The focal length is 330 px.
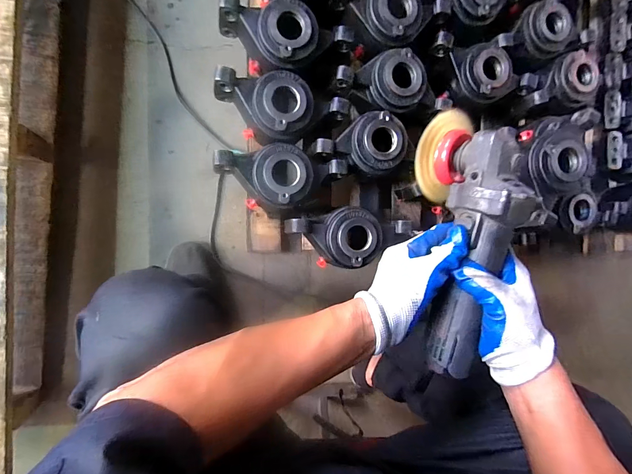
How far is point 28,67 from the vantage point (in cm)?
60.5

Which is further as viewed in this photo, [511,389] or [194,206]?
[194,206]

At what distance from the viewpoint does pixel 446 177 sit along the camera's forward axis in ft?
1.308

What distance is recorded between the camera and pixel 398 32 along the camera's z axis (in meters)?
0.618

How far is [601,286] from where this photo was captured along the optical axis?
0.988 m

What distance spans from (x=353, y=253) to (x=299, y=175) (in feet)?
0.541

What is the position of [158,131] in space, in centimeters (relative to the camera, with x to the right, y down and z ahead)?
(-33.1, -21.9, 68.6)

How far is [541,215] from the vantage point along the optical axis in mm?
607

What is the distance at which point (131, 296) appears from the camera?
0.859 feet

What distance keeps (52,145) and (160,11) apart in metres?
0.351

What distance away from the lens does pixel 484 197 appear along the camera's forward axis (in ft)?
1.125

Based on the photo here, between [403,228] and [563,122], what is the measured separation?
1.238ft

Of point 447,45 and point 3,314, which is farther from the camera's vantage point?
point 447,45

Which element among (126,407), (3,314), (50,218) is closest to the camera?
(126,407)

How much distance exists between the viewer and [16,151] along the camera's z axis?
536 millimetres

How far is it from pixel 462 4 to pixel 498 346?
0.640 metres

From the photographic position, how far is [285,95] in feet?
1.819

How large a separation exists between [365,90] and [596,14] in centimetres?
64.8

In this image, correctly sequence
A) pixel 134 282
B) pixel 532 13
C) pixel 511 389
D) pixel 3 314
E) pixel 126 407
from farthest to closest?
pixel 532 13, pixel 3 314, pixel 511 389, pixel 134 282, pixel 126 407

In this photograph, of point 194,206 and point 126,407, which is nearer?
point 126,407

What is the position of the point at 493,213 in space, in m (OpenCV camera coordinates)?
(0.174, -0.022, 0.339)

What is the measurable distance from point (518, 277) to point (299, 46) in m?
0.478

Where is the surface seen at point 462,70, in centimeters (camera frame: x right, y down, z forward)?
(27.9, -31.8, 67.5)
